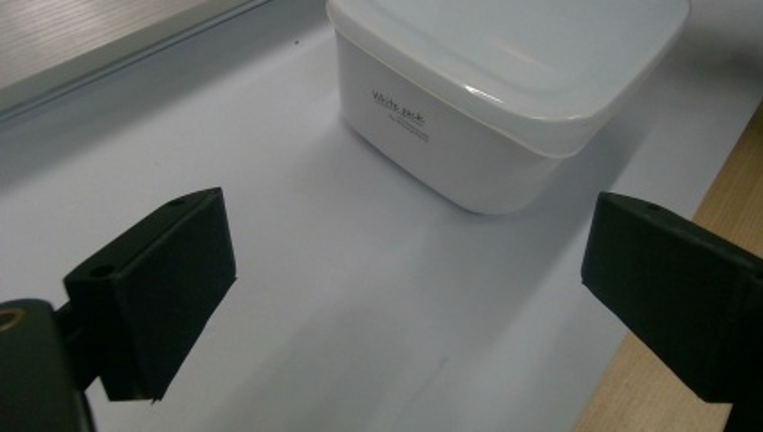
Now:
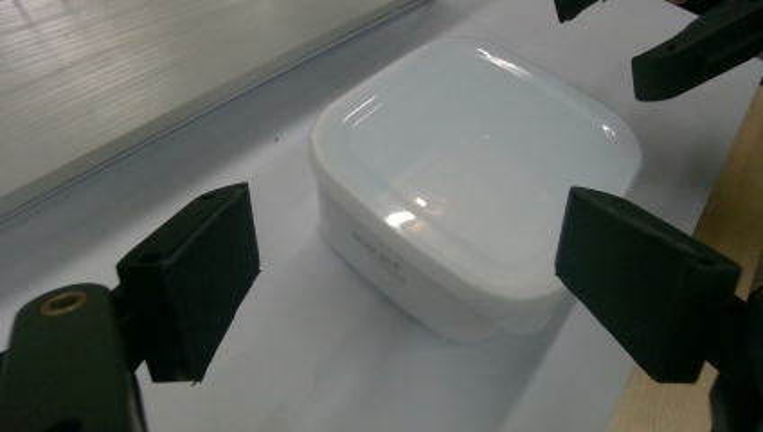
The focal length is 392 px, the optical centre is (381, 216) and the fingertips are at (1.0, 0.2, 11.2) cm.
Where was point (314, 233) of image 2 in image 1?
[334, 121]
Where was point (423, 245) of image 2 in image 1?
[450, 74]
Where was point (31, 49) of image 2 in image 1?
out of view
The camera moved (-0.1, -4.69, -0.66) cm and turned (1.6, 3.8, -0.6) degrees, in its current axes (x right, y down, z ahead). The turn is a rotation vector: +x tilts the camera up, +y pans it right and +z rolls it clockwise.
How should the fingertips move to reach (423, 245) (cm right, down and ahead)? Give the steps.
Same point in image 1: (450, 74)
Lens distortion: small
Corrected for the turn = (450, 74) rotated by (-1.6, -3.8, 0.6) degrees = (424, 88)
Shift in y = 88 − 245 = -157 px
Pixels from centre = 88 − 216 = -128 px
Depth = (focal length × move down − pixels from centre × move ahead) / shift = (392 × (-4.69) − (-128) × (-0.66)) / (-157) = (-1838.48 − 84.48) / (-157) = -1922.96 / (-157) = 12.2 cm
Right of the camera = (x − centre x) × depth / focal length = (423 − 381) × 12.2 / 392 = 1.3 cm
Down from the camera = (y − centre y) × depth / focal length = (245 − 216) × 12.2 / 392 = 0.9 cm
From the fingertips = (right, down, depth) − fingertips = (1.3, 0.9, 12.2) − (1.0, 0.2, 11.2) = (0.3, 0.7, 1.0) cm
Is that point where the fingertips would close? maybe
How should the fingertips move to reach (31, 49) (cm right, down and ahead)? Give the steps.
Same point in image 1: out of view, so can't triangulate
Estimated depth ≈ 23.1 cm
Right of the camera ≈ -20.8 cm
Down from the camera ≈ -9.9 cm
From the fingertips = (right, down, depth) − fingertips = (-20.8, -9.9, 23.1) − (1.0, 0.2, 11.2) = (-21.8, -10.1, 11.9) cm
Is that point where the fingertips would close? no
